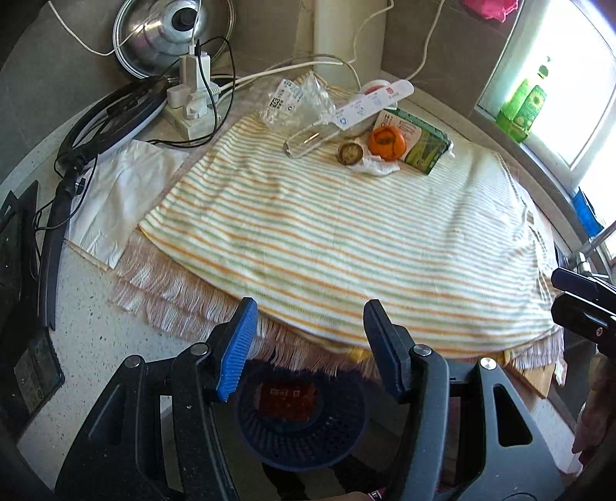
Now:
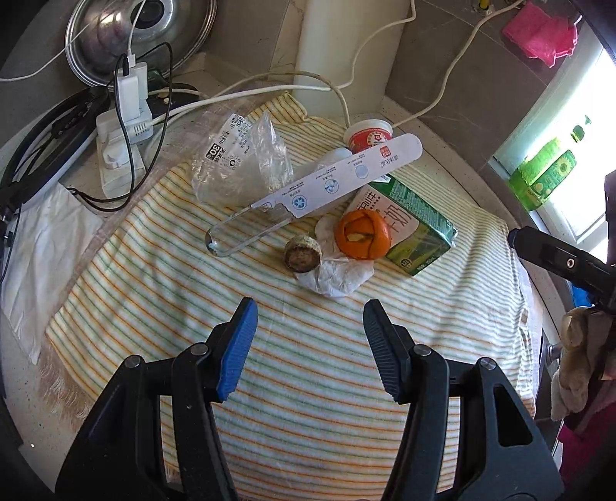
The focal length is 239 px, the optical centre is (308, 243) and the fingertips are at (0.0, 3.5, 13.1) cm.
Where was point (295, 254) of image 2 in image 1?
[346, 150]
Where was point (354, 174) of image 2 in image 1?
[373, 104]
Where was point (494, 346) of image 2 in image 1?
[507, 227]
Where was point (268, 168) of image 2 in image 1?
[318, 105]
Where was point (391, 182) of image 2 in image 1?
[397, 110]
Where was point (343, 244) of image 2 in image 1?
[375, 148]
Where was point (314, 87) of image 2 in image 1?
[331, 62]
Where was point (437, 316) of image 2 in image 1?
[452, 198]
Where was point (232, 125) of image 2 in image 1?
[285, 85]
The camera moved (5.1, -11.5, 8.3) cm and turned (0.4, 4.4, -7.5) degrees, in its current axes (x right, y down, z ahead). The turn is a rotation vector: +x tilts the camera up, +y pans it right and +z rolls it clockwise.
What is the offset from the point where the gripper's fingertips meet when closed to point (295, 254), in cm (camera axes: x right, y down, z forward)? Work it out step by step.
Match in image 1: (346, 150)
Lens distortion: too large to triangulate
Depth ≈ 19.4 cm
Right of the camera = (x - centre x) · depth / focal length = (295 - 308) · 19.4 / 239 = -1.1 cm
Down from the camera = (y - centre y) · depth / focal length = (254 - 243) · 19.4 / 239 = 0.9 cm
From the fingertips = (right, down, depth) - fingertips = (-1.1, 0.9, 19.4) - (0.0, 3.5, 13.1) = (-1.1, -2.6, 6.3) cm
Between the fingers? no
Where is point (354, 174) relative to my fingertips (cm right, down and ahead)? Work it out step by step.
Match in image 1: (373, 104)
Lens distortion: too large to triangulate
Depth ≈ 20.0 cm
Right of the camera ≈ 4.0 cm
Down from the camera ≈ -6.0 cm
From the fingertips = (right, down, depth) - fingertips = (4.0, -6.0, 20.0) - (0.0, 3.5, 13.1) = (4.0, -9.5, 6.9) cm
Between the fingers? no
